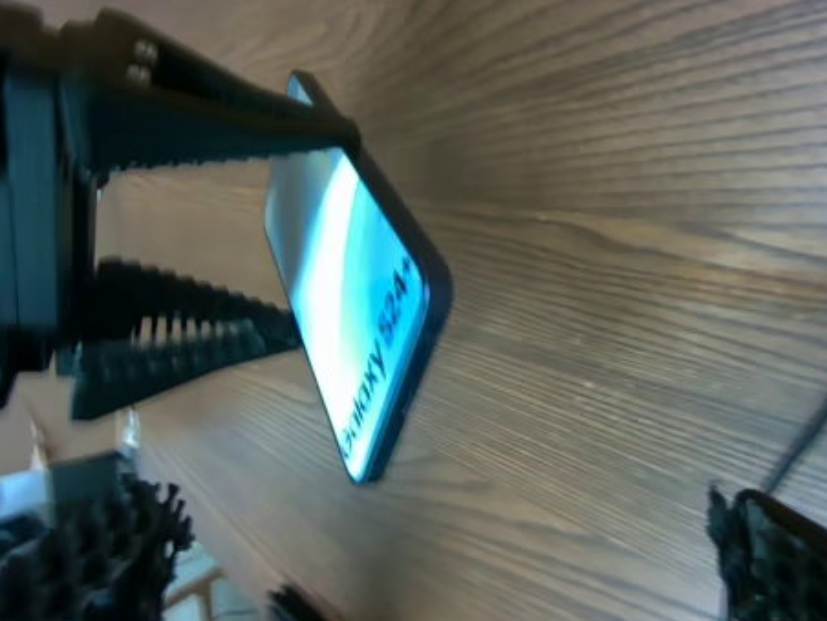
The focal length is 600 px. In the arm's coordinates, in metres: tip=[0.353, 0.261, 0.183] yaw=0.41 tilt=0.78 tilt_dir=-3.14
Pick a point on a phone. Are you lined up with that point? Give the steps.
Phone: at (359, 262)
Spot straight below the gripper: (784, 336)
Offset right in the picture: about -0.073 m
Offset up in the picture: about 0.034 m
Picture right, in the arm's axes = (cos(yaw), sin(yaw)) = (cos(0.41), sin(0.41)) = (0.917, 0.399)
Picture up, in the arm's axes = (-sin(yaw), cos(yaw)) = (-0.399, 0.917)
Move = offset right * picture right + offset up * picture up = -0.073 * (0.917, 0.399) + 0.034 * (-0.399, 0.917) = (-0.081, 0.002) m
Goal = tip + move = (0.353, 0.261) + (-0.081, 0.002) = (0.272, 0.263) m
Length of the move = sqrt((-0.081)^2 + 0.002^2) = 0.081 m
Lined up (within 0.02 m)? 0.081 >= 0.02, so no
